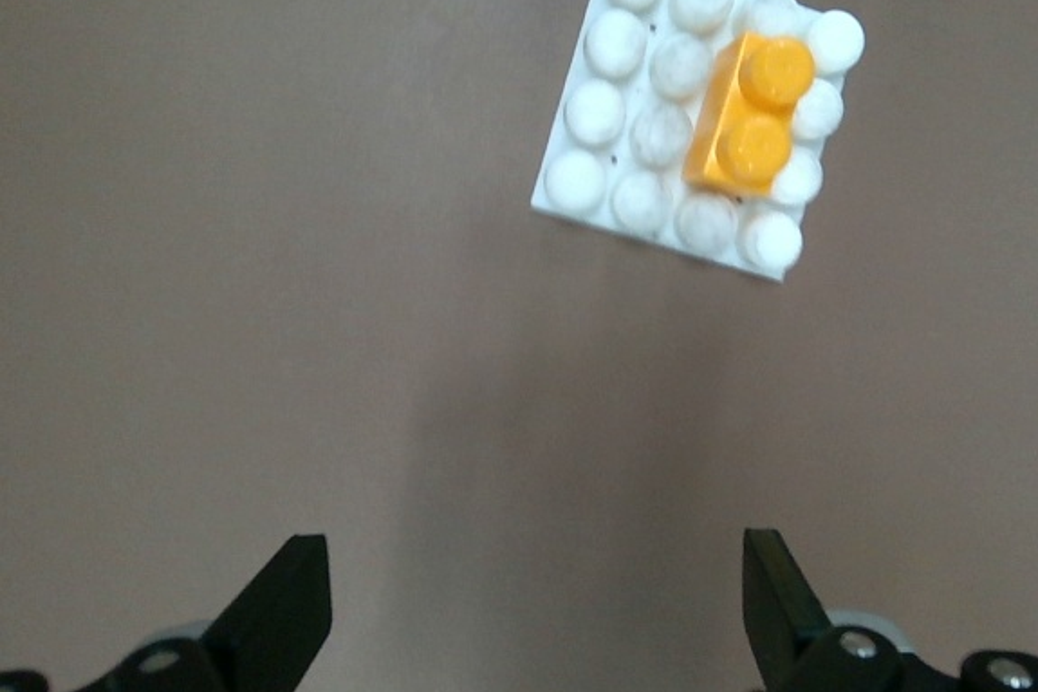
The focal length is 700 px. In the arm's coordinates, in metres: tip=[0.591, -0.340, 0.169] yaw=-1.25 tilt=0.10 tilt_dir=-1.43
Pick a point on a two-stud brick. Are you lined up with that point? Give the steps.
Two-stud brick: pixel (755, 120)
Spot straight below the gripper: (525, 372)
Gap right in the image ≈ 0.094 m
Gap up in the image ≈ 0.112 m
Image right, in the arm's axes = (cos(yaw), sin(yaw)) = (cos(-1.25), sin(-1.25)) = (0.315, -0.949)
Image up, in the arm's axes = (-sin(yaw), cos(yaw)) = (0.949, 0.315)
Move = gap right · image right + gap up · image up = 0.094 · (0.315, -0.949) + 0.112 · (0.949, 0.315) = (0.136, -0.054) m
New position = tip + move = (0.591, -0.340) + (0.136, -0.054) = (0.727, -0.394) m
Length of the move = √(0.136² + (-0.054)²) = 0.146 m
Lined up (within 0.02 m)? 0.146 ≥ 0.02, so no
